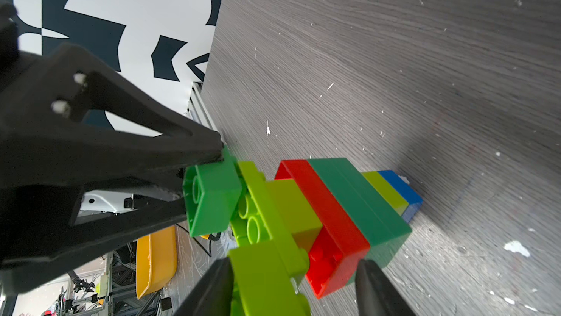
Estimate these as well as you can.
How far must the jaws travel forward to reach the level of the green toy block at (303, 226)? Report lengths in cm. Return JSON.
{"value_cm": 2.5}
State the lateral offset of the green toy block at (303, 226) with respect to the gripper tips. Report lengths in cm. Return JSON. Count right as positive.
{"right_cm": 0.1}
